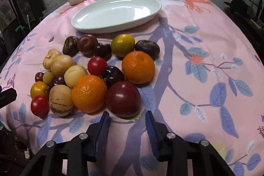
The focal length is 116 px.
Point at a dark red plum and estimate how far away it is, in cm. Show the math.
Location: (123, 99)
Edge pixels: (105, 99), (141, 99)
Size in the image = 141 - 105 = 36 px
Physical size ≈ 3.8 cm
Distance = focal length × physical size / size in the image = 116 × 3.8 / 36 = 12.2 cm
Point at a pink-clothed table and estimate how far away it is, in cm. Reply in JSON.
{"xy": [214, 41], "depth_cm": 18.7}
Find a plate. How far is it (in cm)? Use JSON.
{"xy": [116, 12], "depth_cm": 29.8}
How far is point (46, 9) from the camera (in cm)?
113.8
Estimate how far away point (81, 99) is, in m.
0.119
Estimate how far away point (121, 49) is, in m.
0.174
